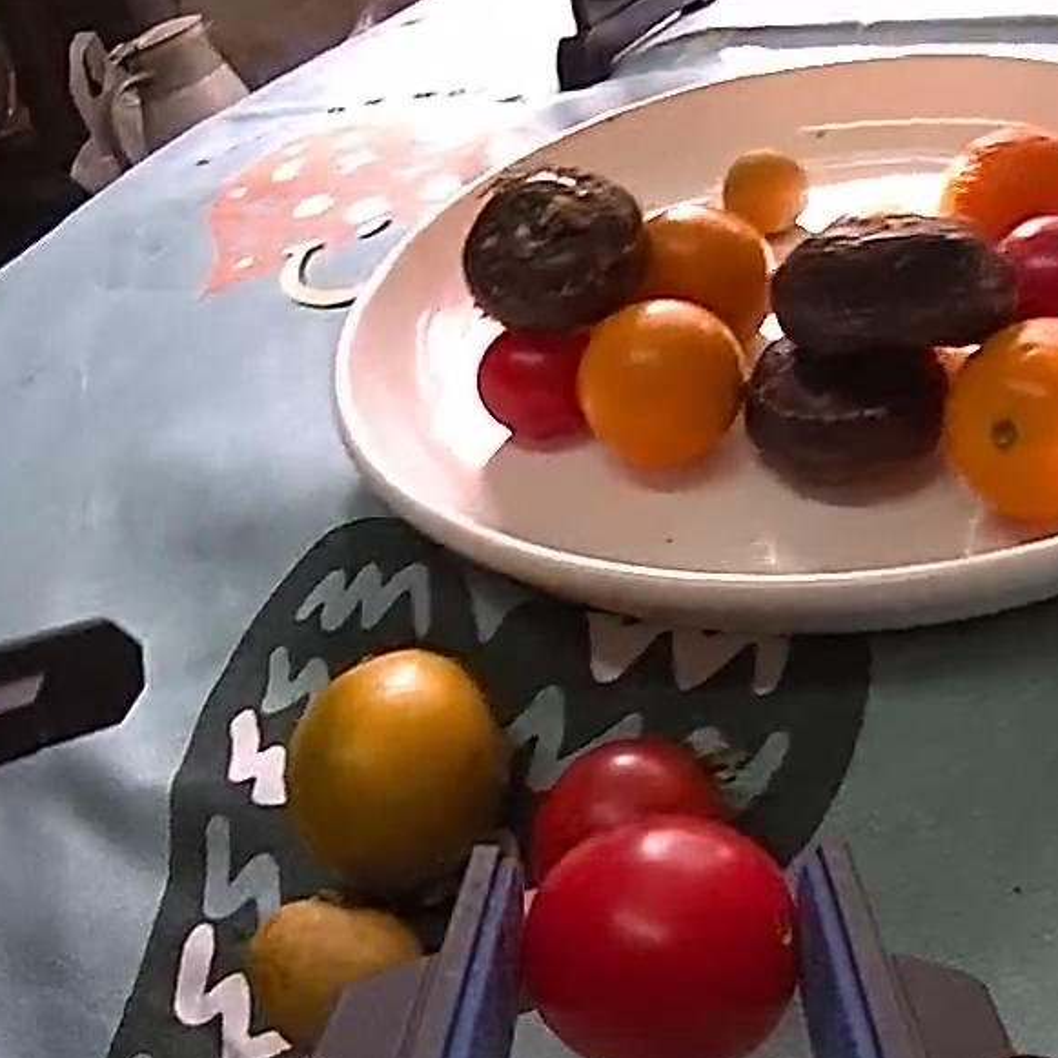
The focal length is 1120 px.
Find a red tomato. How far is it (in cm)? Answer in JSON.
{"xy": [661, 940], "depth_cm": 11.0}
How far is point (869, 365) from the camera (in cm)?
21.4
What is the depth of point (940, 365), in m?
0.214
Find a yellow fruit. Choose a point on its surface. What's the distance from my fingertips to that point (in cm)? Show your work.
Where the fingertips would meet: pixel (673, 906), depth ≈ 12.9 cm
Yellow fruit: pixel (399, 752), depth ≈ 17.5 cm
Forward = object depth - fingertip depth = 17.5 - 12.9 = 4.6 cm
Right of the fingertips ≈ -4.4 cm
Down from the fingertips ≈ -1.2 cm
Distance = √(forward² + right² + down²) = √(4.6² + (-4.4)² + (-1.2)²) = 6.5 cm
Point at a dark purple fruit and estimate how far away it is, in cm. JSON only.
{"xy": [550, 243], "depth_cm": 23.3}
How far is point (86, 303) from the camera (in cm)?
41.3
